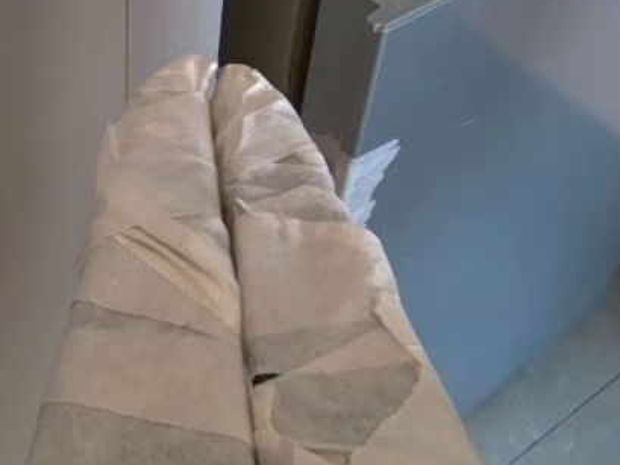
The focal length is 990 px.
In camera coordinates, pixel (341, 93) has a depth of 58 centimetres.
Depth-wise, of pixel (115, 84) and pixel (20, 349), the nearer is pixel (115, 84).
Relative to the camera, pixel (560, 29) sits at a depth of 69 centimetres.
Measured from the camera, pixel (513, 314) is 111 centimetres away.
From pixel (20, 349) to pixel (337, 73) it is 28 centimetres.
